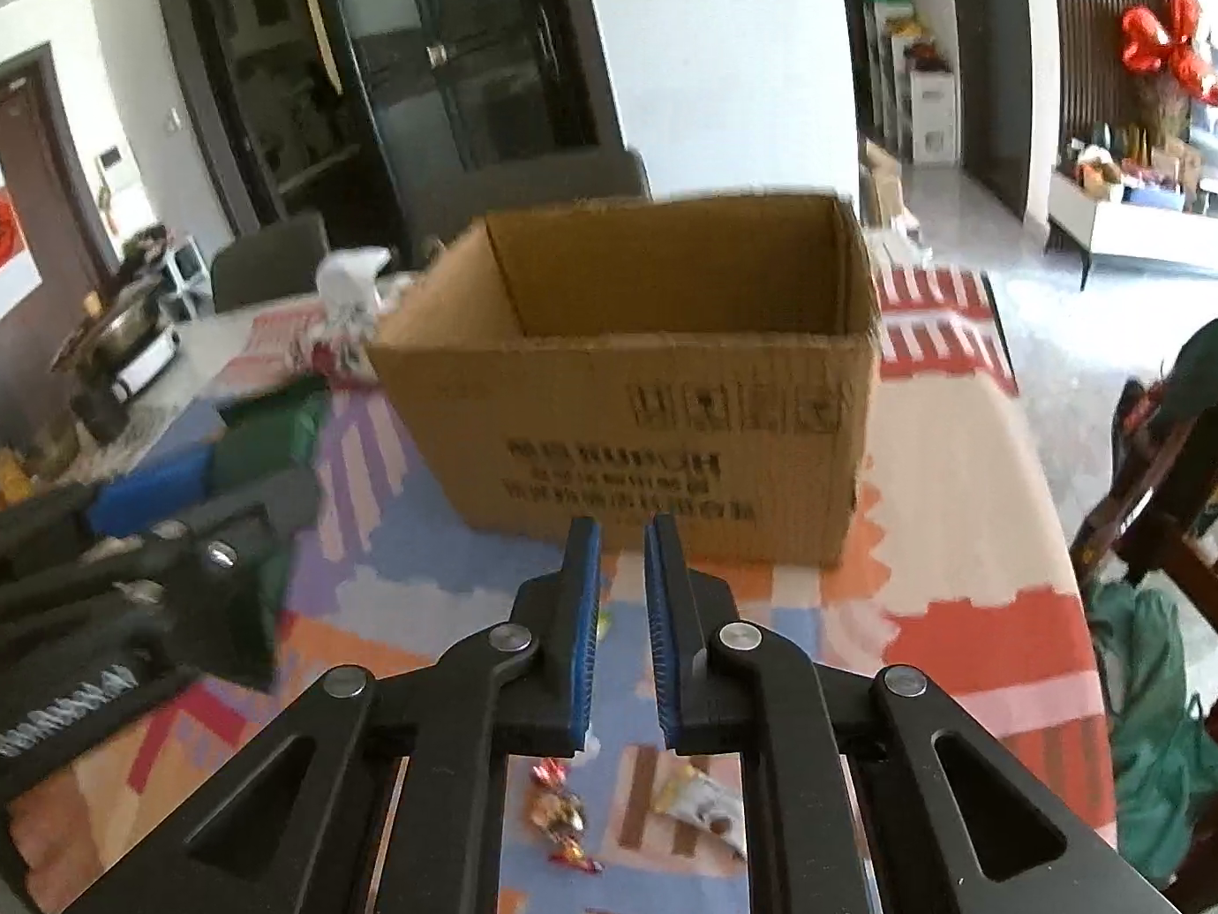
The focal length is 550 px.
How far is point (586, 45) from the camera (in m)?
1.153
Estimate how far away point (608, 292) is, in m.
0.360
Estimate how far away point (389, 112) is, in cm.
145.3
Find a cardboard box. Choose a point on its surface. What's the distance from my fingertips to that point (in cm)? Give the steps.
Where the fingertips would meet: at (626, 535), depth: about 12.9 cm
Cardboard box: at (620, 364), depth: about 20.5 cm
Ahead = object depth - fingertip depth = 20.5 - 12.9 = 7.6 cm
Right of the fingertips: about -0.1 cm
Down from the fingertips: about -4.4 cm
Straight-line distance = sqrt(ahead^2 + right^2 + down^2) = sqrt(7.6^2 + (-0.1)^2 + (-4.4)^2) = 8.8 cm
